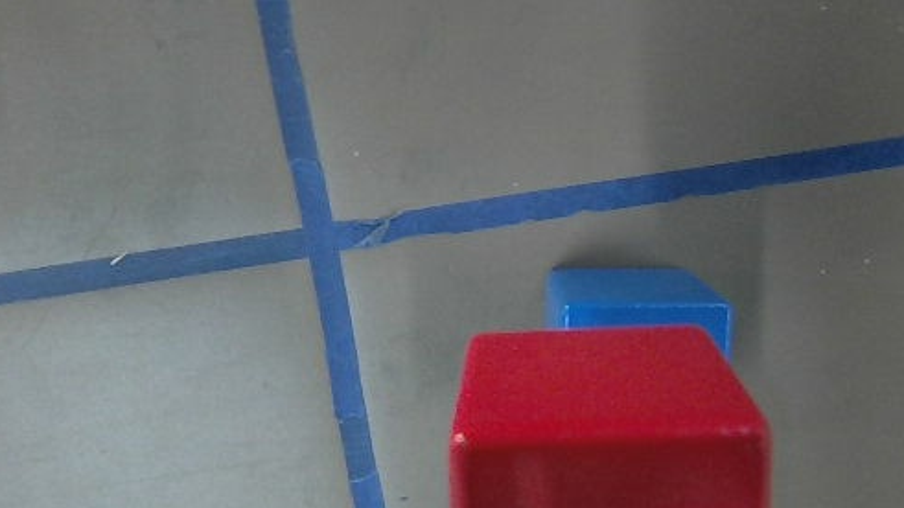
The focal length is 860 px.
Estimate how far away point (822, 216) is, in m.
0.29
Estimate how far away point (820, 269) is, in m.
0.29
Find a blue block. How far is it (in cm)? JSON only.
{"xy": [643, 306], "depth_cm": 24.1}
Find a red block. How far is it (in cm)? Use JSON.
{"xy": [610, 507], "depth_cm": 13.4}
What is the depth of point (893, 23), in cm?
27.8
